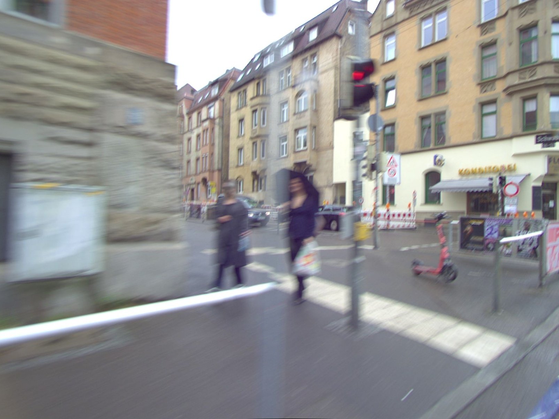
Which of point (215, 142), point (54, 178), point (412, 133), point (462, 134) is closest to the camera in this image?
point (54, 178)

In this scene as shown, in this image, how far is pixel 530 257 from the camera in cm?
776

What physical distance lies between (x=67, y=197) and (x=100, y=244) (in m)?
0.74

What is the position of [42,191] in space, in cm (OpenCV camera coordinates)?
(-249, -19, 374)

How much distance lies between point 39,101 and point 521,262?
976 centimetres

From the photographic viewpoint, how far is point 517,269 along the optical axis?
24.7 ft

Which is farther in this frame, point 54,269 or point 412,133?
point 412,133

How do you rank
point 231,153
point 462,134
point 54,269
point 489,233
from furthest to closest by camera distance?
point 231,153 → point 462,134 → point 489,233 → point 54,269

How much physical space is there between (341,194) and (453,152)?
35.0 feet

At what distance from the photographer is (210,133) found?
157 ft

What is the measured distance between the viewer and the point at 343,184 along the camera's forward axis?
30641mm

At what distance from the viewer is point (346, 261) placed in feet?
27.0

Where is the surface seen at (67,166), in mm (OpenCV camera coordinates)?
(-2536, -492, 4239)

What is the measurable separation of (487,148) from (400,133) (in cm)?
614

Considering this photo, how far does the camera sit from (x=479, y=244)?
8619 mm

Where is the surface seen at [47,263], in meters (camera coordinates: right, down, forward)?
(-2.47, 0.55, 3.80)

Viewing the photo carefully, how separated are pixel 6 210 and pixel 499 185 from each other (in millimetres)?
19972

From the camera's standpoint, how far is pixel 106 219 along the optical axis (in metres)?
4.39

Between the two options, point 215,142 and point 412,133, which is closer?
point 412,133

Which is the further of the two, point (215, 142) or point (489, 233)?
point (215, 142)

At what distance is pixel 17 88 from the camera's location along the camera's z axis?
13.0ft

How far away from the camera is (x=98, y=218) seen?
4086 mm

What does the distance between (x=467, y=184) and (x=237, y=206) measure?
59.4 feet
